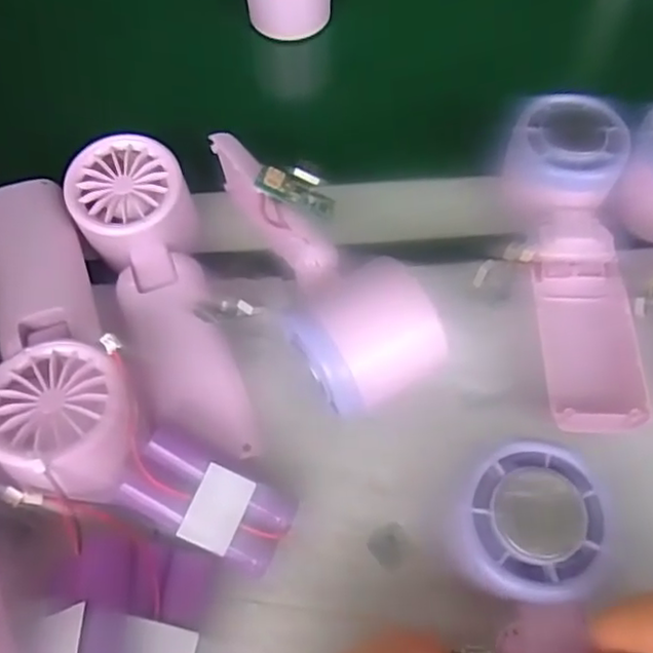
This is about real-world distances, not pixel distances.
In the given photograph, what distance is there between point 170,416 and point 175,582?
6.9cm

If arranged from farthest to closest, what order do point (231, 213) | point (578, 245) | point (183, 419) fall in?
point (231, 213)
point (578, 245)
point (183, 419)

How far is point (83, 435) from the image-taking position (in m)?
0.245

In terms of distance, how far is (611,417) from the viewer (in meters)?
0.289

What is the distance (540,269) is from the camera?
0.326 m

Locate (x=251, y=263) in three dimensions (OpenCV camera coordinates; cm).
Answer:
(-4.1, -3.4, 35.9)

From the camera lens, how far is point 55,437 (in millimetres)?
243

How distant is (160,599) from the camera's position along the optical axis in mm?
256

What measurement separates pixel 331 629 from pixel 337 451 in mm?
73

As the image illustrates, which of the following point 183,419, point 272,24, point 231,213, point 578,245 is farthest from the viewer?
point 272,24

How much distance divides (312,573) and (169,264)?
0.503 feet

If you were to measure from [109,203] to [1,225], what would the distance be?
0.192ft

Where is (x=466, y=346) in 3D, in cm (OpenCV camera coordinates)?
(6.7, 1.0, 31.8)

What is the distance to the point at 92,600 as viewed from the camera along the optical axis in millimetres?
240

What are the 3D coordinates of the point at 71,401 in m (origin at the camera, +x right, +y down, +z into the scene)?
(-0.096, 0.029, 0.252)

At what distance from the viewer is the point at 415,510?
289mm

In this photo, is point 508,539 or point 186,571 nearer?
point 508,539

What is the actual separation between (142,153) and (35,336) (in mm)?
100

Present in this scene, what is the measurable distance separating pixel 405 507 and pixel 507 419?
0.198 feet

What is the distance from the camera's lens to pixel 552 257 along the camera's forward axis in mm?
326

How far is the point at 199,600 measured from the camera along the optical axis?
0.861 ft

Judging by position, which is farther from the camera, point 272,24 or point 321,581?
point 272,24

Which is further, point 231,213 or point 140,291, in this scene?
point 231,213
